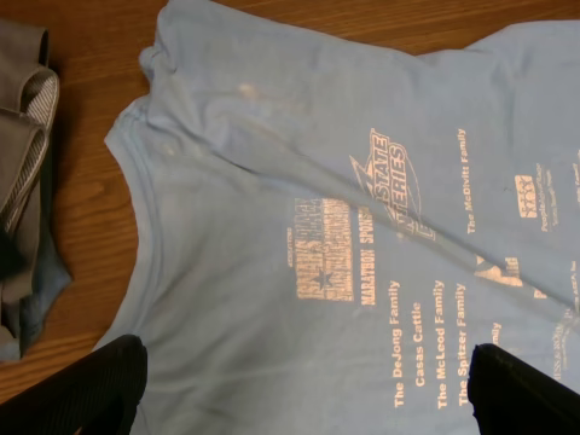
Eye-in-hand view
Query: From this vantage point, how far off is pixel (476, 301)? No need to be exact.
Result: About 35 centimeters
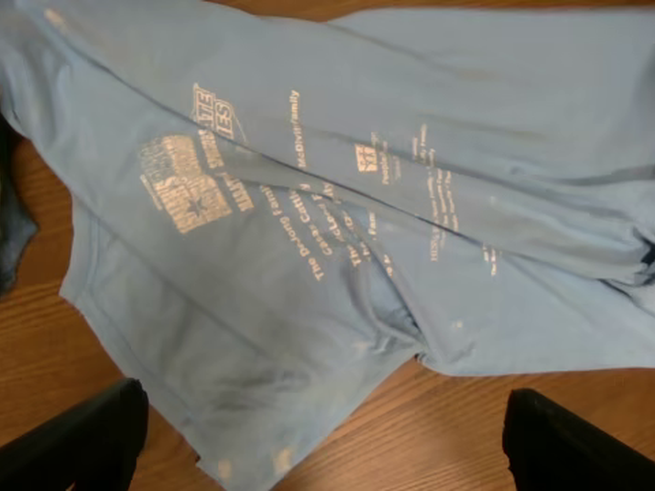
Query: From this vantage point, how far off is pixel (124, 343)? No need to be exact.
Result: About 40 centimeters
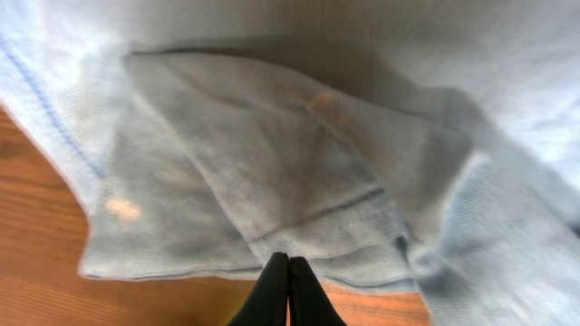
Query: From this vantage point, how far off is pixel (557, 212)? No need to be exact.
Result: About 9 centimeters
